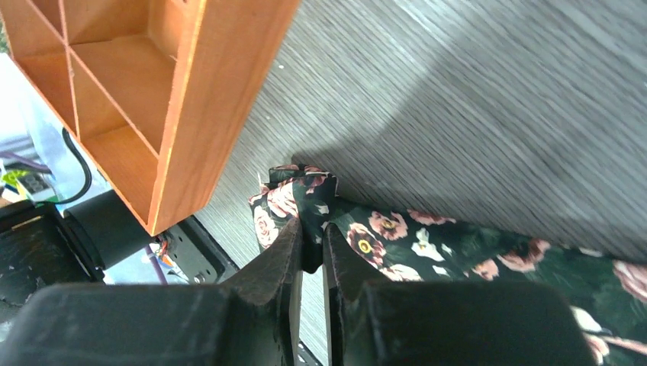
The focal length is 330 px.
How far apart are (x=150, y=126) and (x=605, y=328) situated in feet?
0.68

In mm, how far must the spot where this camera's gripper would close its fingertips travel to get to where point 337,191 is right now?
28

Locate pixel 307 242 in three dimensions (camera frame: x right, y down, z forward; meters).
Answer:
(-0.005, 0.021, 0.129)

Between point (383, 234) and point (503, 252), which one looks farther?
point (383, 234)

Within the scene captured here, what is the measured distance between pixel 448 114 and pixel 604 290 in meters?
0.07

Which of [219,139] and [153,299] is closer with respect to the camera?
[153,299]

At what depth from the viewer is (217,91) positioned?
14.2 centimetres

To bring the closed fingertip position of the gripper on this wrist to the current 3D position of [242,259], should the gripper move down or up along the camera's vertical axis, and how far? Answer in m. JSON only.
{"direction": "down", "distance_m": 0.041}

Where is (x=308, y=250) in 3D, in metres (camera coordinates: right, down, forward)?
(-0.004, 0.025, 0.129)

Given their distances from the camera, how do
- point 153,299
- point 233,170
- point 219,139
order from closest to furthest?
point 153,299 → point 219,139 → point 233,170

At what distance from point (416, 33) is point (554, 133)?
5.4cm

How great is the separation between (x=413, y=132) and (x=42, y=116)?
0.50 m

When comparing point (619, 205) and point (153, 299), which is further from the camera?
point (619, 205)

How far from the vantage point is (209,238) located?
288 millimetres

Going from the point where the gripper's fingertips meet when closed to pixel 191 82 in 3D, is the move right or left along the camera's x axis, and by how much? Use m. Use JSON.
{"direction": "left", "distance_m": 0.046}

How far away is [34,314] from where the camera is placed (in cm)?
3.1

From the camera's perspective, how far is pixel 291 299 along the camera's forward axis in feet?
0.24

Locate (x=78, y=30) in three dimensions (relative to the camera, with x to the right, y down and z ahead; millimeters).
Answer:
(-125, -81, 169)

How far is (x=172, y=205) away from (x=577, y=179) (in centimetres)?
20.4

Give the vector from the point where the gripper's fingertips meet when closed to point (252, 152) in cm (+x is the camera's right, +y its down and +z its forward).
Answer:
(-3.7, -3.8, 4.8)

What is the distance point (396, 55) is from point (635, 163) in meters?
0.08

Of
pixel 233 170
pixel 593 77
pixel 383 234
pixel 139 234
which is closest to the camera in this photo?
pixel 593 77

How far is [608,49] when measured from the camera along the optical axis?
0.09m

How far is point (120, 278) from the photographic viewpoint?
447 millimetres

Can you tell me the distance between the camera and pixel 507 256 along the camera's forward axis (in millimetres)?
117

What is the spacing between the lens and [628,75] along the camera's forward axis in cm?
8.6

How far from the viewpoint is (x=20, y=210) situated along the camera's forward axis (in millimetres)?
234
